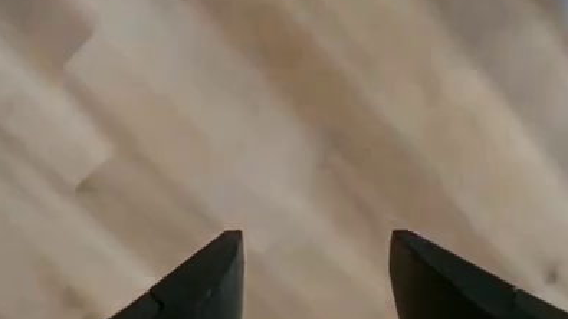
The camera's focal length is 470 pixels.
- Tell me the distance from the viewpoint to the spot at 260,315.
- The depth of the spot at 260,315 is 292mm.
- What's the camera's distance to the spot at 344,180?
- From the viewpoint of this photo, the spot at 344,180 is 274mm away.
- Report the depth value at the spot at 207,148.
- Looking through the camera, the spot at 207,148 is about 262mm away.
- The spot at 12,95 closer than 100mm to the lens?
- No
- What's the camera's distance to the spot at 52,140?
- The spot at 52,140 lies at roughly 254mm from the camera.
